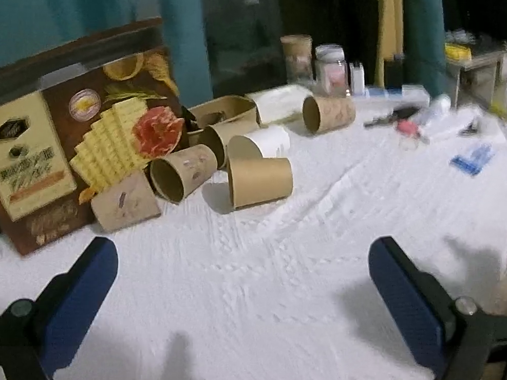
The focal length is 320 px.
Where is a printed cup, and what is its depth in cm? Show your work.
Location: (184, 172)
Opposite edges: (177, 152), (192, 192)
Apparent size = √((192 - 177)² + (192 - 152)²) = 43 px
Physical size ≈ 6.2 cm
Depth = focal length × physical size / apparent size = 320 × 6.2 / 43 = 46.1 cm
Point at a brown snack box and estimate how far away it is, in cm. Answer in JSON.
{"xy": [66, 139], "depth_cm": 38.1}
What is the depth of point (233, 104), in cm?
65.8
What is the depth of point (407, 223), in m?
0.35
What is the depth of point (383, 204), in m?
0.39
